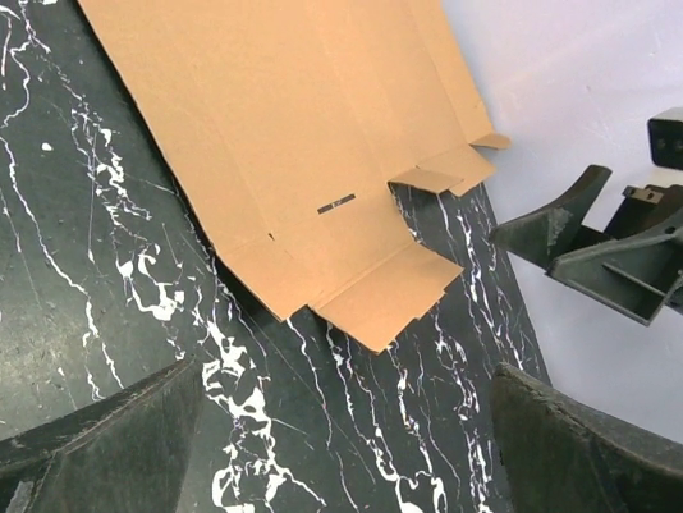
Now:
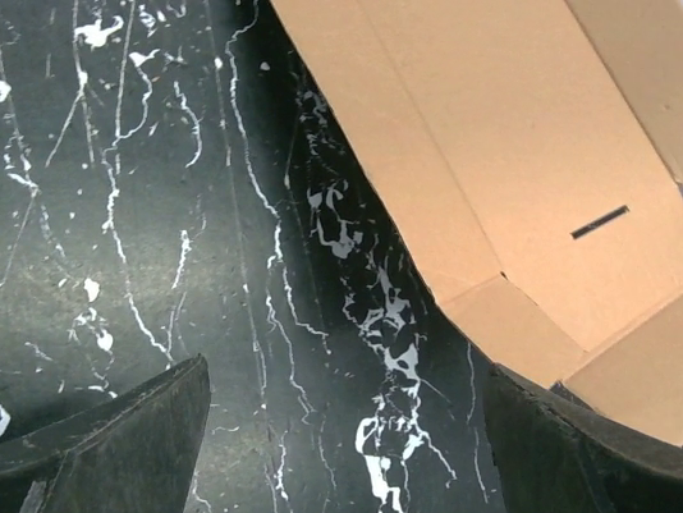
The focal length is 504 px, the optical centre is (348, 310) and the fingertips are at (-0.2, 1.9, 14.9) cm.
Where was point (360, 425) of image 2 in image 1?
[214, 479]
